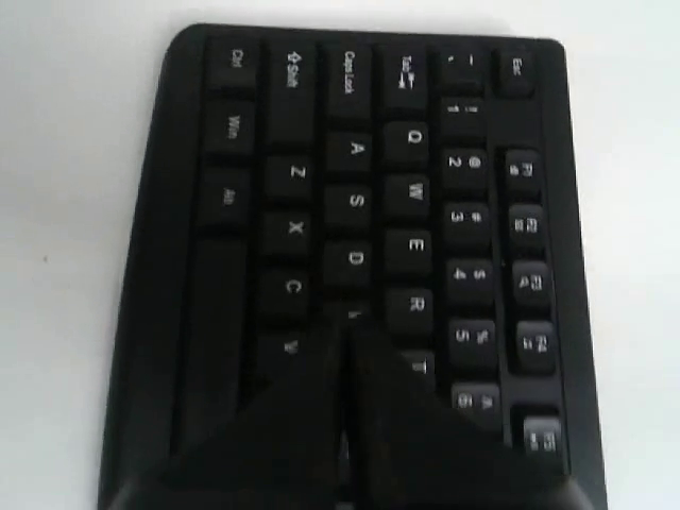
**Question:** how far the point at (498, 46) from the point at (333, 257)
Give it in cm.
**Answer:** ~9.7 centimetres

**Question:** What distance is the point at (333, 257) from the camera at in cm?
**Answer:** ~16.1 centimetres

**Question:** Now find how far the point at (226, 339) is from the point at (545, 38). Give it in cm.
**Answer:** ~15.0 centimetres

**Question:** So how far away from us is the point at (616, 97) in this picture in cm?
**Answer:** ~20.4 centimetres

**Question:** how far apart the point at (258, 270) and the point at (159, 417)
Give it in cm.
**Answer:** ~5.0 centimetres

**Question:** Depth difference? the point at (498, 46) vs. the point at (226, 339). Give it in cm.
**Answer:** ~3.1 centimetres

**Question:** How do the point at (545, 38) and the point at (159, 417) compare, which is closer to the camera?
**Answer:** the point at (159, 417)

**Question:** Estimate how far from the lens the point at (258, 270) is. Give it in cm.
**Answer:** ~16.1 centimetres

